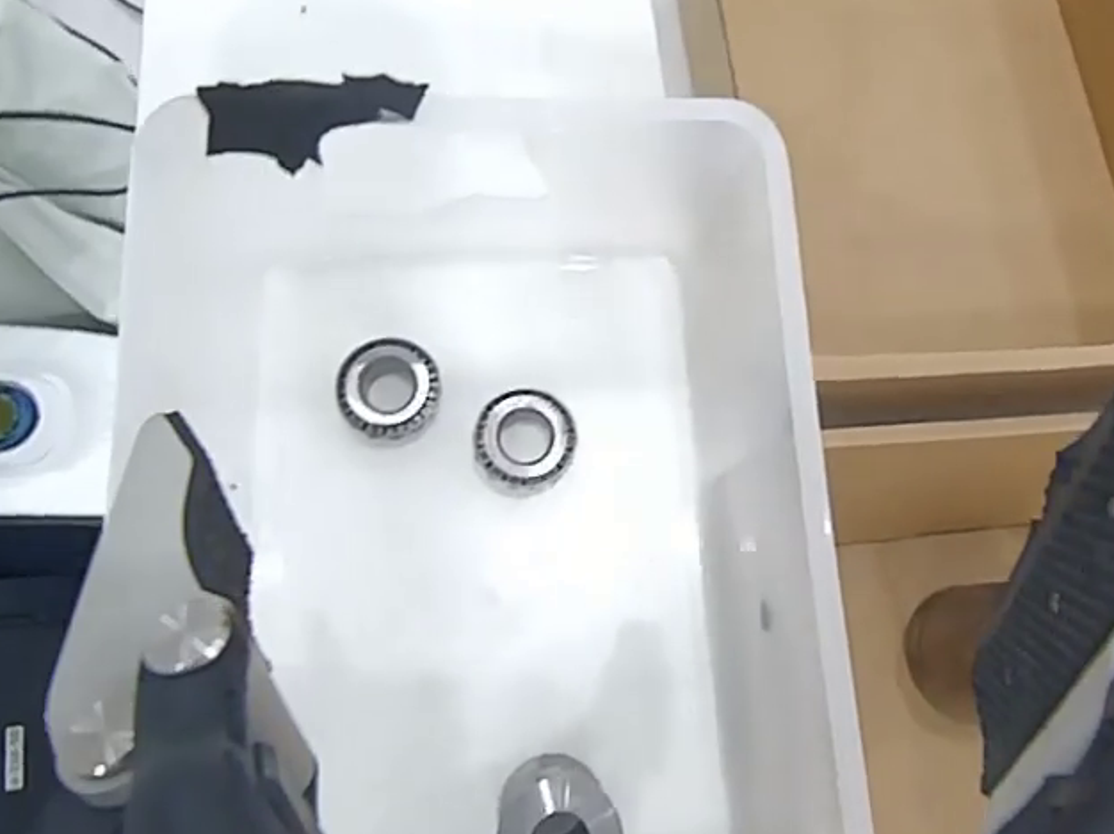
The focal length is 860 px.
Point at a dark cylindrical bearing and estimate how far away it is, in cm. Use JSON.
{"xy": [390, 386], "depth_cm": 32.4}
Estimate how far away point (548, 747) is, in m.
0.300
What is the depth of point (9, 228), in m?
0.562
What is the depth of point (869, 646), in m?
0.322
